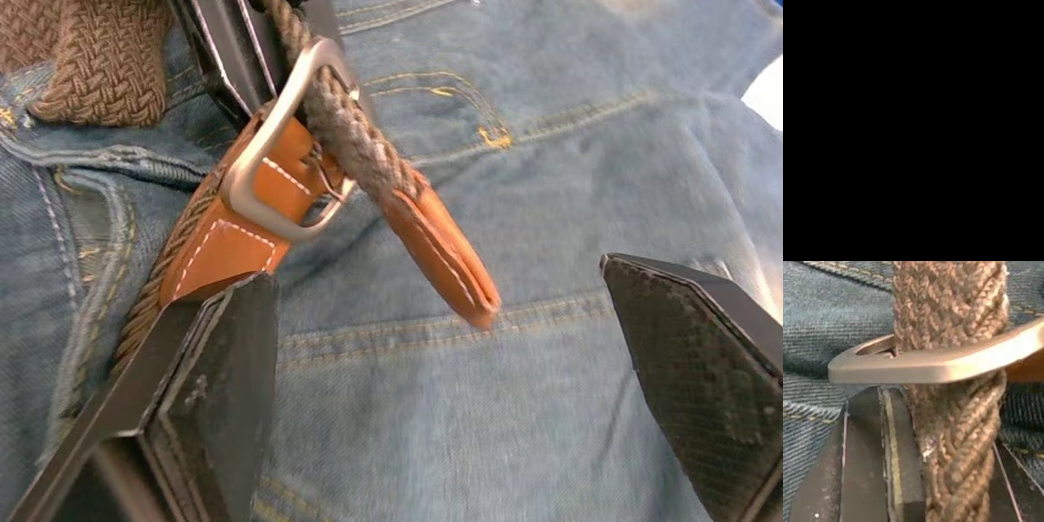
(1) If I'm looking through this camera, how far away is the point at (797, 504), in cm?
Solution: The depth is 6.2 cm.
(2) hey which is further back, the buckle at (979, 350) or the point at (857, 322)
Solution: The point at (857, 322) is further away.
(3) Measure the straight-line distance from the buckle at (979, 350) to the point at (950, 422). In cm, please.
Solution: Looks like 1.2 cm.
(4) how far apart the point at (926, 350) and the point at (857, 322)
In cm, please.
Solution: About 5.1 cm, straight-line.
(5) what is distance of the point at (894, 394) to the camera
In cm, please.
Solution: Close to 8.1 cm.
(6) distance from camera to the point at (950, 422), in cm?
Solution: 6.3 cm or so.
